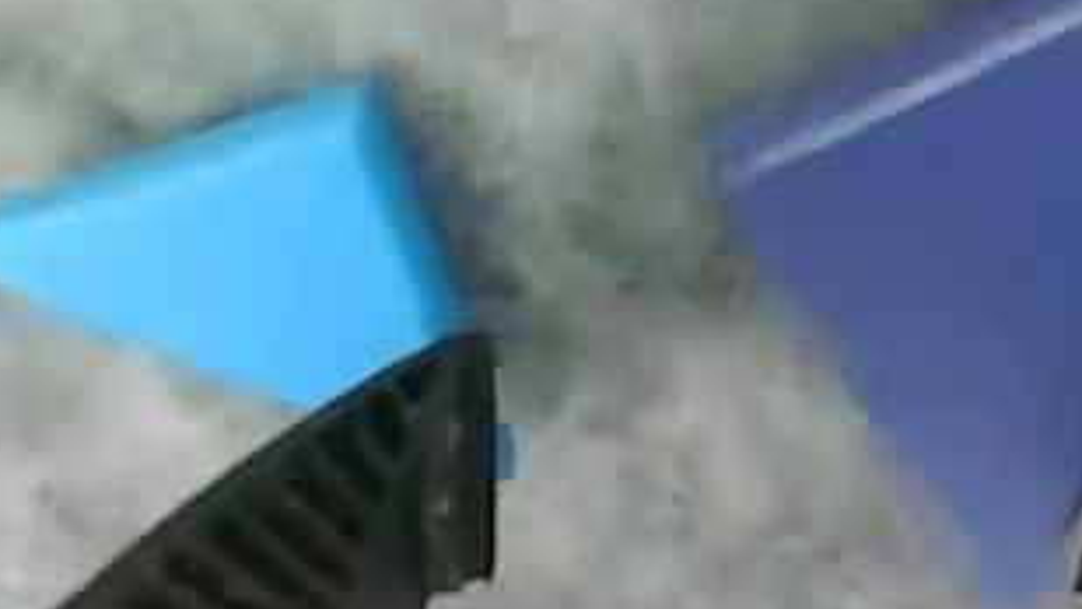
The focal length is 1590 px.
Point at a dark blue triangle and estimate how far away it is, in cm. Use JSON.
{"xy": [1062, 162], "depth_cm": 11.0}
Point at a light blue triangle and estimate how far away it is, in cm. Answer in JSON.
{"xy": [222, 243], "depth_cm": 12.1}
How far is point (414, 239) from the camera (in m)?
0.12
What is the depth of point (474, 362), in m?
0.12
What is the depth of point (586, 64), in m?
0.12
